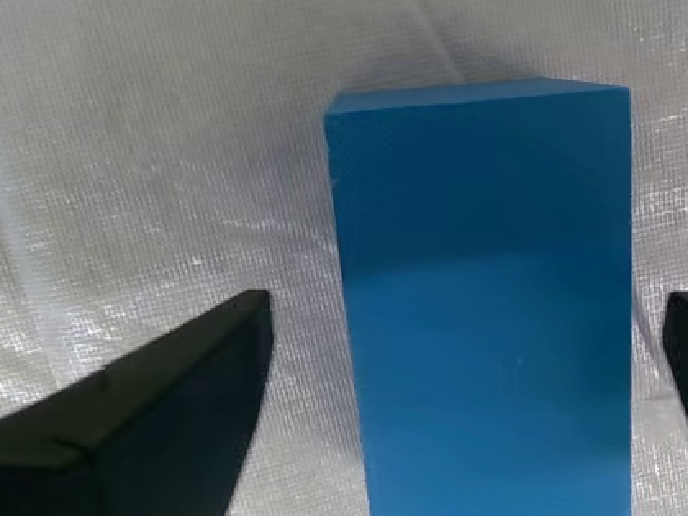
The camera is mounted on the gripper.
Depth reading at the point at (449,120), in inches?
The depth is 3 inches.
I'd like the distance from the camera to the point at (261,84). Answer in inches.
Somewhere near 5 inches.
how far away is the point at (71,348) from the camera in this shot
Answer in inches.
Depth: 5 inches.
Which is closer to where the photo was taken from, the point at (326,95) or the point at (343,171)?
The point at (343,171) is closest.
Depth of the point at (687,375) from the viewer, in inches?
Close to 4 inches.
What's the distance to the point at (118,20) from the camera position, in inches?
The camera is 4 inches from the point at (118,20).
